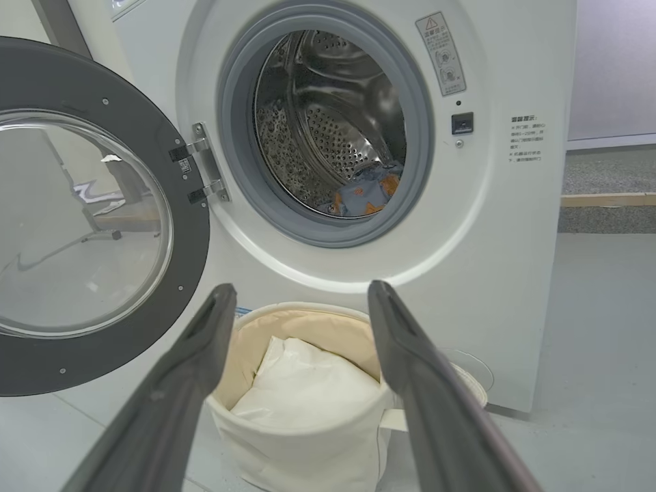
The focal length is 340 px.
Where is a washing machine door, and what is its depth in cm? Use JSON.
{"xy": [188, 273], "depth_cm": 59.1}
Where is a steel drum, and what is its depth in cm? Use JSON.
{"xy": [331, 115], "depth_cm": 82.4}
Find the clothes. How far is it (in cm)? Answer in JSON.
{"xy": [368, 195], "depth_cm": 64.8}
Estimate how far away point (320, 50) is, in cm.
71.7
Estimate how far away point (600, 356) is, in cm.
61.0
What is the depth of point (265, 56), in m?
0.50
